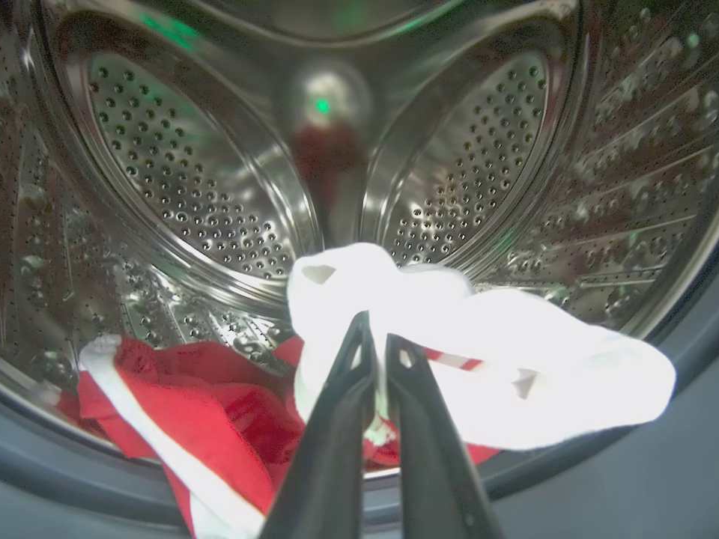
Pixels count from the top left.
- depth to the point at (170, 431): 6.5 inches
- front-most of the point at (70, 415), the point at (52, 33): the point at (70, 415)
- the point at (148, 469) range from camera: 7.3 inches
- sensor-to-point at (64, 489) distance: 6.5 inches
